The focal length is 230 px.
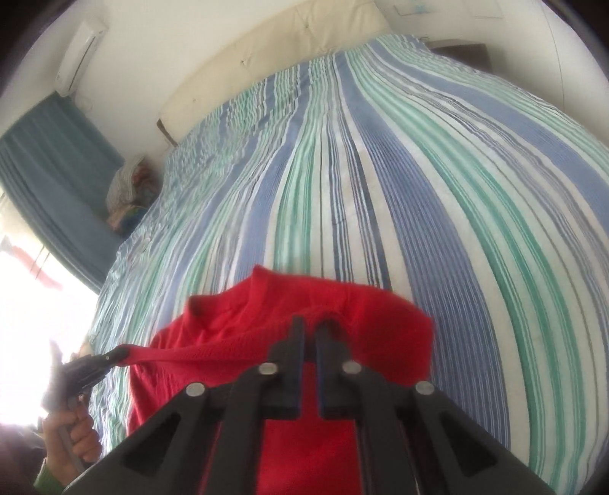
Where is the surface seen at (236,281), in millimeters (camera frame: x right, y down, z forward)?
(-87, 26, 276)

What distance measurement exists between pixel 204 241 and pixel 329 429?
382 mm

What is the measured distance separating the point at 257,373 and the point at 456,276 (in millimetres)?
145

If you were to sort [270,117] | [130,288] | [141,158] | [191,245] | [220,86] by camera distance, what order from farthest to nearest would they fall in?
[141,158] > [220,86] > [270,117] > [130,288] > [191,245]

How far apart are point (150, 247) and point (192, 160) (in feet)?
2.299

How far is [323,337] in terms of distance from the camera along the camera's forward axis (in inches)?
4.06

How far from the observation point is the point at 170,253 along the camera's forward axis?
498 millimetres

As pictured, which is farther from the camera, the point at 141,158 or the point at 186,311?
the point at 141,158

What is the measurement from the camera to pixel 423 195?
198 mm

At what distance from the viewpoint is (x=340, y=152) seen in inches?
13.05

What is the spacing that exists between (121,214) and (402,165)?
2.170 m

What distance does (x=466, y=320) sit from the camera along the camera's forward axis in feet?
0.411

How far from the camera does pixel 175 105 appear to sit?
1156 mm

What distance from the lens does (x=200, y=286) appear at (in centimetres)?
31.9

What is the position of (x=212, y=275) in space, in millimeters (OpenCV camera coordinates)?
(-138, 21, 320)

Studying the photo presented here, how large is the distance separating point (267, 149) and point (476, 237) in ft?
1.947

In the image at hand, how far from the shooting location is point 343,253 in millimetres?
207

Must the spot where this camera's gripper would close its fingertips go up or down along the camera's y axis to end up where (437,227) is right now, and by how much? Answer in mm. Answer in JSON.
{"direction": "up", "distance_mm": 64}

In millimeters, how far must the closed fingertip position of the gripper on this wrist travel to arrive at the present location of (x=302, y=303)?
61

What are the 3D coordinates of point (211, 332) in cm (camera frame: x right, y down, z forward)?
(-10.9, 8.2, 24.1)

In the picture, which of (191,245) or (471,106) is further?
(191,245)

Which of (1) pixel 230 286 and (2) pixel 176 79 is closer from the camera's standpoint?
(1) pixel 230 286

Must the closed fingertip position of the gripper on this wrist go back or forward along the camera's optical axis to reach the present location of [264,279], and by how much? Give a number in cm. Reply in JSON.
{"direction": "forward", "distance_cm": 9.2}

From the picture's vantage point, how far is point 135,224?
1.627 m

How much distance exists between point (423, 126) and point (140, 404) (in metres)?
0.546

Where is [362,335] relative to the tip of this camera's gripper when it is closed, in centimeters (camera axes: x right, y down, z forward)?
(3.4, 1.2, 1.4)

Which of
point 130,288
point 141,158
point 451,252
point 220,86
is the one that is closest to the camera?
point 451,252
